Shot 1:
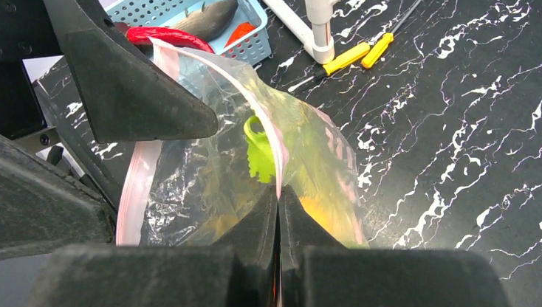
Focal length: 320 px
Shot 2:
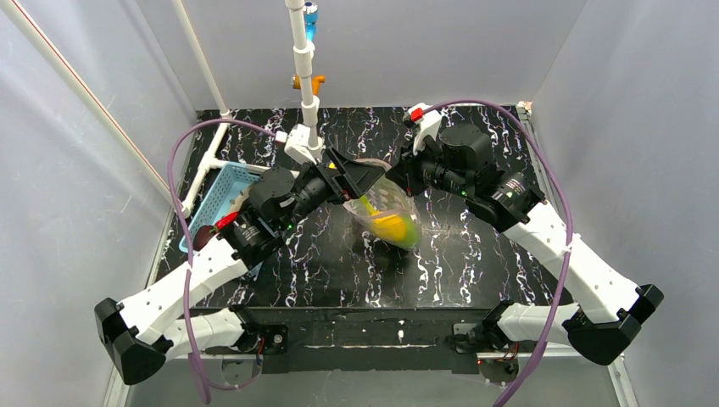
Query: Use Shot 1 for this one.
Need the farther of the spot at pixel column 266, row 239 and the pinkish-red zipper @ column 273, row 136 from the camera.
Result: The pinkish-red zipper @ column 273, row 136
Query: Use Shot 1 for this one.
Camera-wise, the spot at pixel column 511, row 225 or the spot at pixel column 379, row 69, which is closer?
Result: The spot at pixel column 511, row 225
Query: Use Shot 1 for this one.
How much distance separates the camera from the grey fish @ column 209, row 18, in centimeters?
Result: 55.2 cm
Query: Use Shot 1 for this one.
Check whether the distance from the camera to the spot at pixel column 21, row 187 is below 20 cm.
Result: Yes
